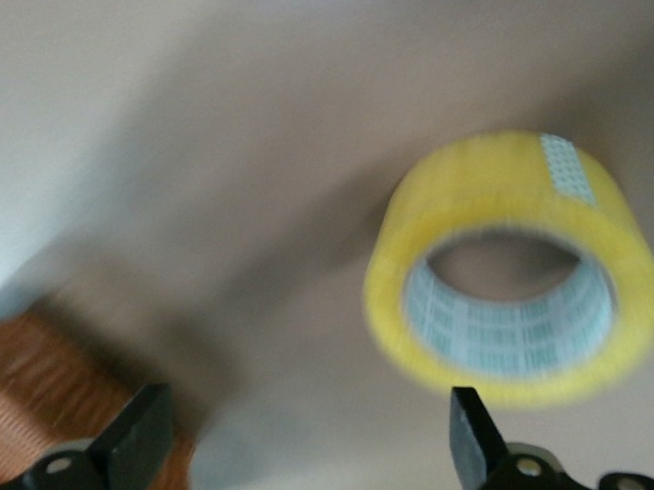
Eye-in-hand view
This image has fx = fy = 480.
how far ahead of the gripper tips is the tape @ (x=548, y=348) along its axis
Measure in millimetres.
Roughly 45 millimetres.
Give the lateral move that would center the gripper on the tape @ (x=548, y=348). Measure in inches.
Right 3.9 inches.
